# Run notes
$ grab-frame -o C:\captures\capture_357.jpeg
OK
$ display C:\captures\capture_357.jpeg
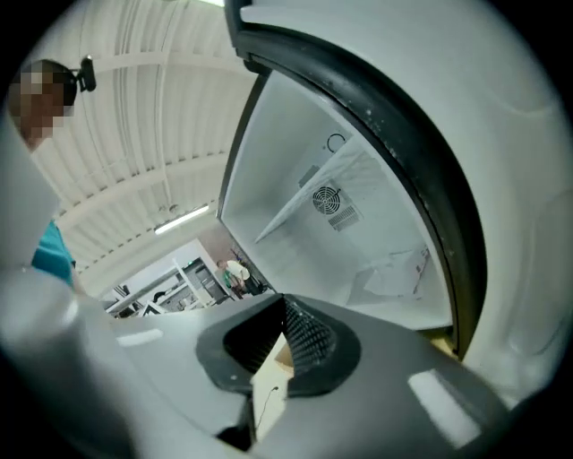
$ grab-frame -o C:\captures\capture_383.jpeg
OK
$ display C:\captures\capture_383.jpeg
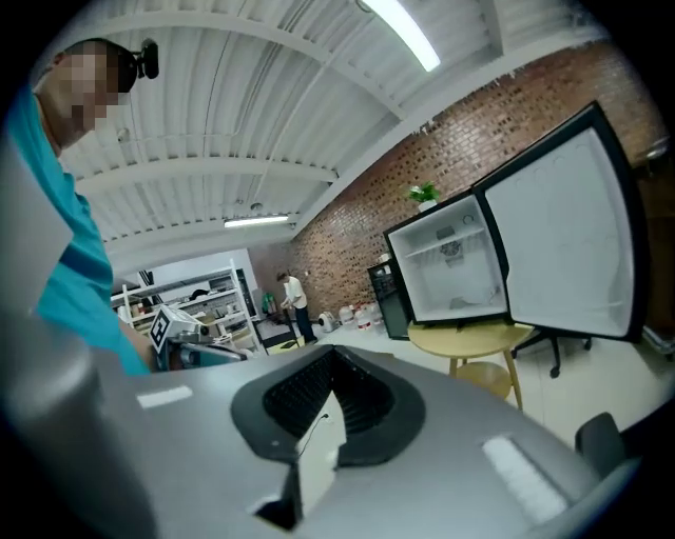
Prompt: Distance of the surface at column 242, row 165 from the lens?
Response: 1803 millimeters

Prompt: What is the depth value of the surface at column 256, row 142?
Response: 1654 millimeters

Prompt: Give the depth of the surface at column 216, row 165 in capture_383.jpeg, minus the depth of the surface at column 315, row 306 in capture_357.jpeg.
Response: 1511 millimeters

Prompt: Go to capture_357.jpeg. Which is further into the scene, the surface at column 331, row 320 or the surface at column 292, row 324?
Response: the surface at column 292, row 324

